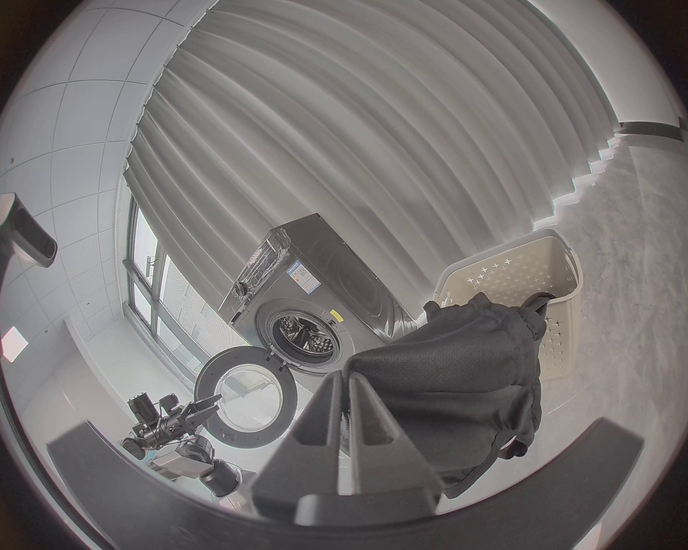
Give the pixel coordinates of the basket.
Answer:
(558, 262)

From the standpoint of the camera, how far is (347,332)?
0.66m

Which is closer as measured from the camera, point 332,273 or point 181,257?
point 332,273

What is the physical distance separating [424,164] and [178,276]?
104.54 inches

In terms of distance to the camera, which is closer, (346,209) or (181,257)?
(346,209)

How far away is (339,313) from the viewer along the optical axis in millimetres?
627

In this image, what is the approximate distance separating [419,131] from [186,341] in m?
3.46

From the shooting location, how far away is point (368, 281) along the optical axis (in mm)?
857

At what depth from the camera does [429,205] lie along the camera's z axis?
795mm

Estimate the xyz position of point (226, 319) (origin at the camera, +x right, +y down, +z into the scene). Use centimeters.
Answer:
(-56.4, 21.5, 79.2)

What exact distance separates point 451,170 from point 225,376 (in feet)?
4.34

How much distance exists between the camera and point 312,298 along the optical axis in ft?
2.06

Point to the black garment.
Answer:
(467, 365)

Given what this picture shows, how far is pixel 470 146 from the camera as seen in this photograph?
653 mm

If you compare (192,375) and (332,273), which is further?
(192,375)

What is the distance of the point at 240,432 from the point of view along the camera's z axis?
1.814 ft

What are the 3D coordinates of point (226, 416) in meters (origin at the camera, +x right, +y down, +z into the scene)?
(-0.469, 0.568, 0.555)

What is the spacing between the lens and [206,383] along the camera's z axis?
1.897ft

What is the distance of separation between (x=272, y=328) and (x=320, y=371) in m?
0.31
